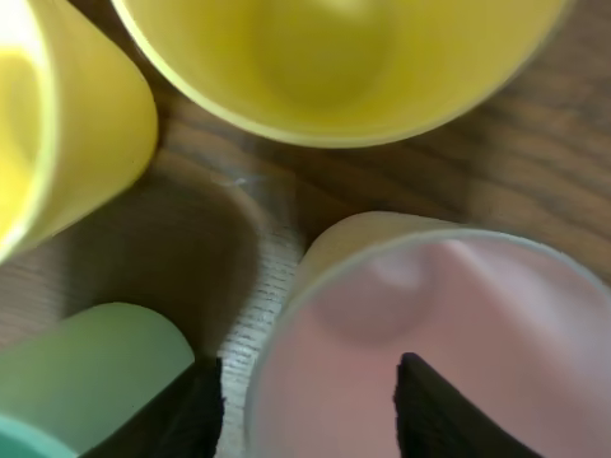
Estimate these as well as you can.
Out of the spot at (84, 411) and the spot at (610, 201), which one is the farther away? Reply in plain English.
That would be the spot at (610, 201).

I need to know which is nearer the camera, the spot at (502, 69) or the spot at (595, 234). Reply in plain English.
The spot at (502, 69) is closest.

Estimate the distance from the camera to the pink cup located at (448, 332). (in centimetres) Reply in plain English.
About 14.9 cm from the camera.

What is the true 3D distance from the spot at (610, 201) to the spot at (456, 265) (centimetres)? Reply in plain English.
About 6.6 cm, straight-line.

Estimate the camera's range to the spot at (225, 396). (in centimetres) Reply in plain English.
About 17.1 cm from the camera.

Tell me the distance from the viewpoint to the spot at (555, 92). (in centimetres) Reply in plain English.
The camera is 14.9 cm from the spot at (555, 92).

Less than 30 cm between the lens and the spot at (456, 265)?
Yep.

